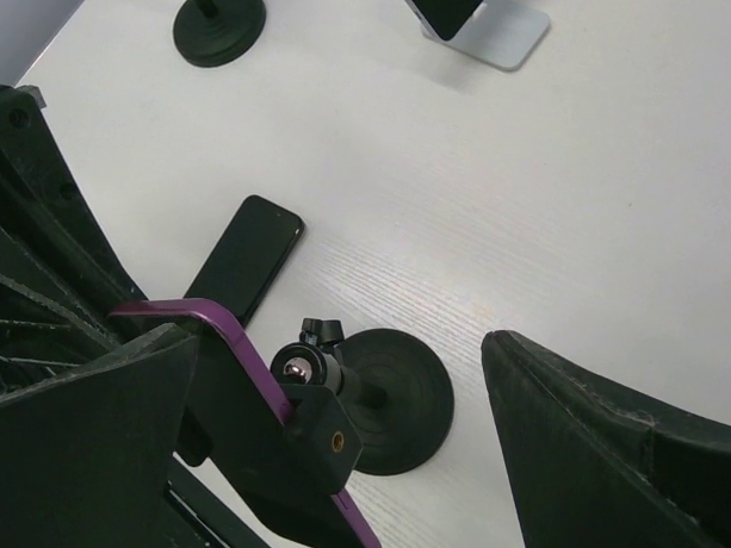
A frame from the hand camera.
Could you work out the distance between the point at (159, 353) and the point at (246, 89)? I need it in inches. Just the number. 18.9
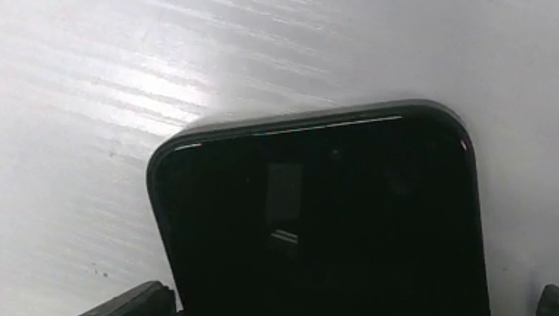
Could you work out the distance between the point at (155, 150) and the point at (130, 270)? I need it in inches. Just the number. 1.3
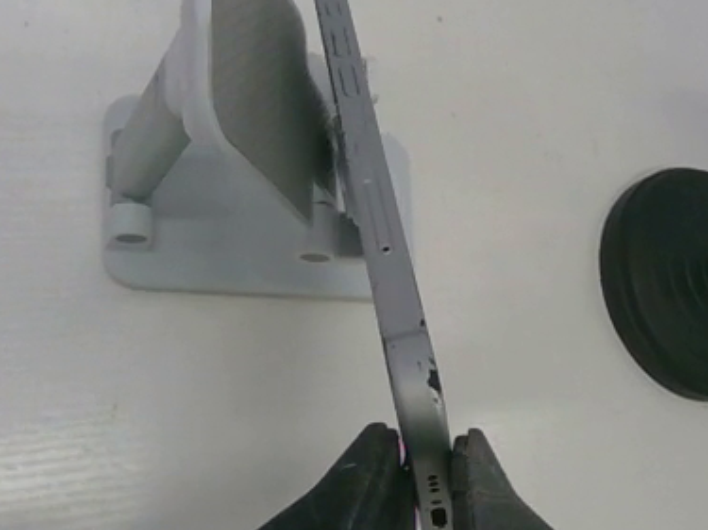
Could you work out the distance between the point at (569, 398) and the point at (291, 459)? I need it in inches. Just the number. 4.8
